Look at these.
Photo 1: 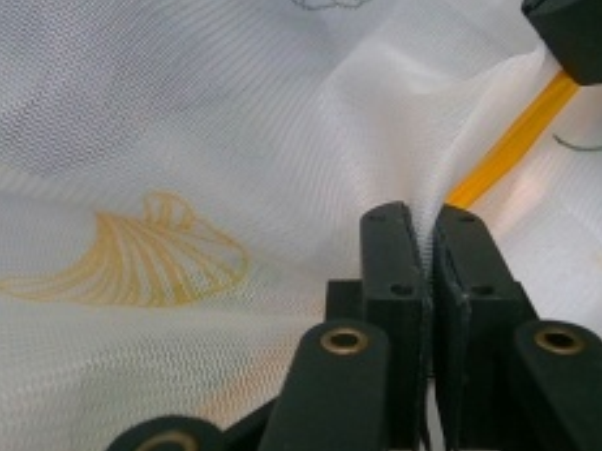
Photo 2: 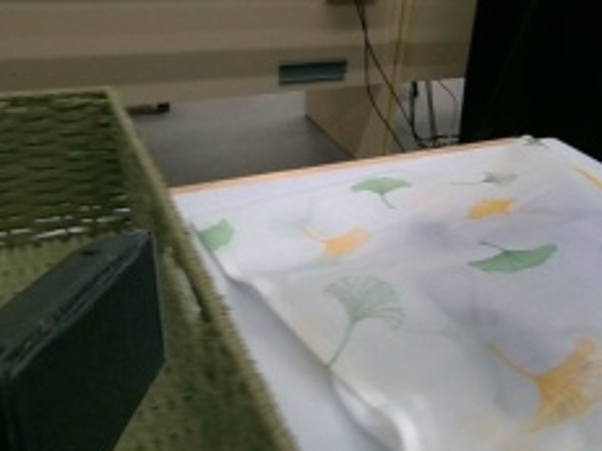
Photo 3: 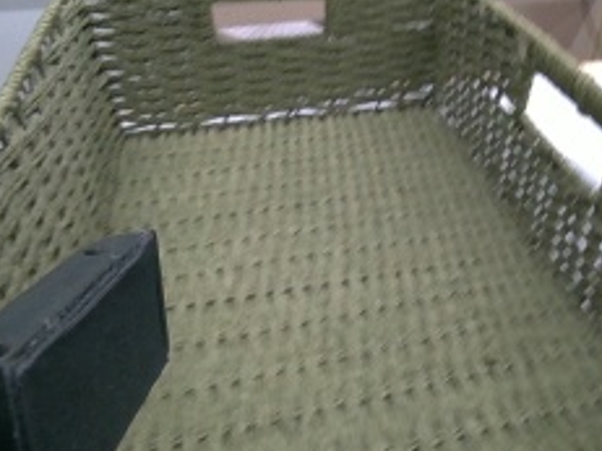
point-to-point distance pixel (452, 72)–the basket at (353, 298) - 19.8 cm
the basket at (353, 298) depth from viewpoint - 29.8 cm
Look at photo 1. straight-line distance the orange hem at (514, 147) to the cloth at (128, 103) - 9.7 cm
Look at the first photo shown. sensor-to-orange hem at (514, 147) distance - 10.9 cm
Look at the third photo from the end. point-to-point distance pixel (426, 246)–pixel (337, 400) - 4.0 cm
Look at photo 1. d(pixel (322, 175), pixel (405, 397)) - 6.2 cm
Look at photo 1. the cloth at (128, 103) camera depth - 15.0 cm
